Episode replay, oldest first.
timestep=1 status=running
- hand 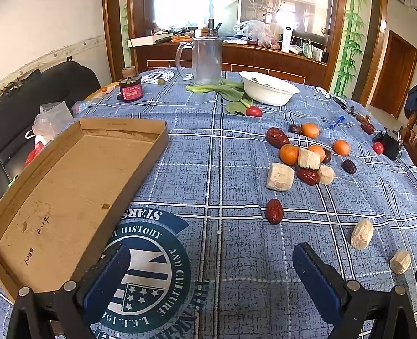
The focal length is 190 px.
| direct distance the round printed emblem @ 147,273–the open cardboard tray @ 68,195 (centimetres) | 16.3 |
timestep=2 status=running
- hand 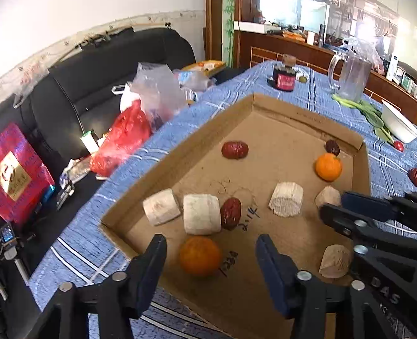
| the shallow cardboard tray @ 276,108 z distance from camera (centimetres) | 29.6 |
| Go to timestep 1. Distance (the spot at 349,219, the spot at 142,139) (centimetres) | 33.3 |
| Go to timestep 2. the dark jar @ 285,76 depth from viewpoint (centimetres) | 38.9 |
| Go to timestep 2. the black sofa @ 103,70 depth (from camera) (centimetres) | 77.6 |
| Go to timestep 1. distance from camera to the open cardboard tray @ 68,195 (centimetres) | 21.4 |
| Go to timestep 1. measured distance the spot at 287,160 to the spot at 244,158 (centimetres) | 6.2 |
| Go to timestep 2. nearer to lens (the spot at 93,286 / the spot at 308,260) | spot at 93,286 |
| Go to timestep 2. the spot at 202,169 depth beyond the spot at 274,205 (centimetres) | 5.0 |
